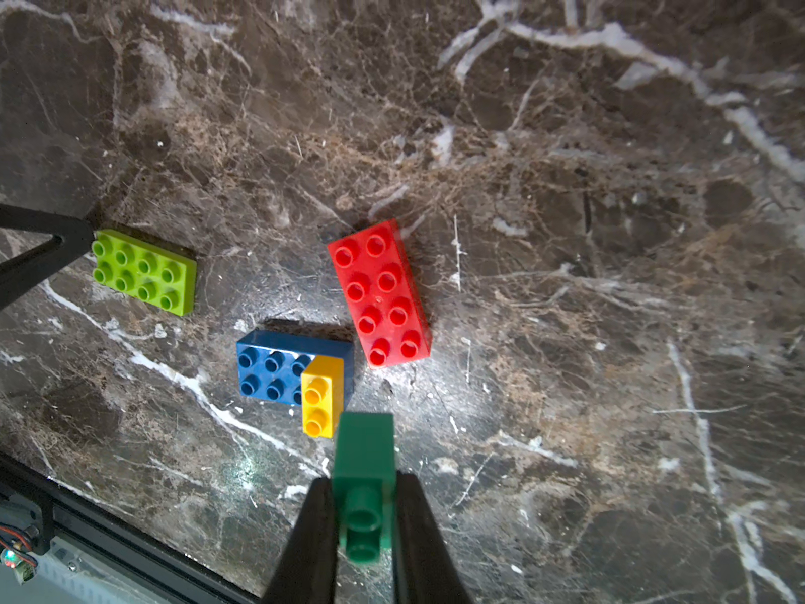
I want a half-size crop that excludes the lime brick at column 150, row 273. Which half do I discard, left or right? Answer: left
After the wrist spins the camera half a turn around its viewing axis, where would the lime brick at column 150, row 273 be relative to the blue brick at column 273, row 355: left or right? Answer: right
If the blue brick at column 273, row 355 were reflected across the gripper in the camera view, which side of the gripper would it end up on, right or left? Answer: right
